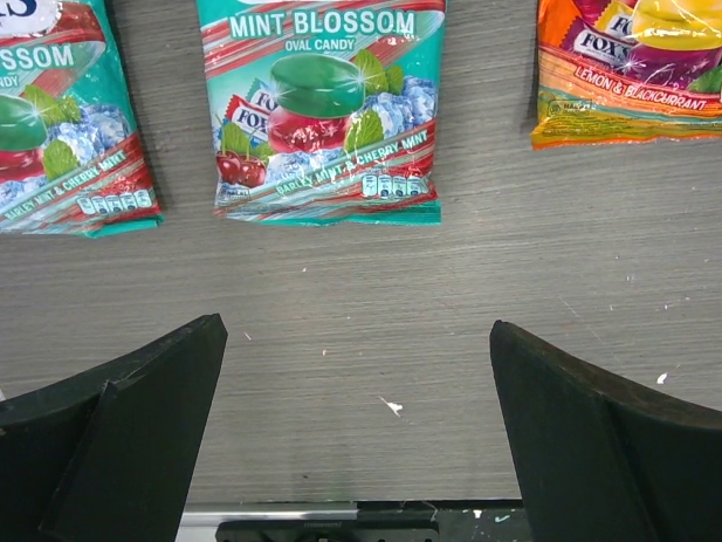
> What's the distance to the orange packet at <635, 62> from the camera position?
0.224 metres
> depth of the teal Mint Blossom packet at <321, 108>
0.240 metres
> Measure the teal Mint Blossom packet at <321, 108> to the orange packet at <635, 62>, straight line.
0.158 metres
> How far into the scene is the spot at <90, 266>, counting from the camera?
0.320 metres
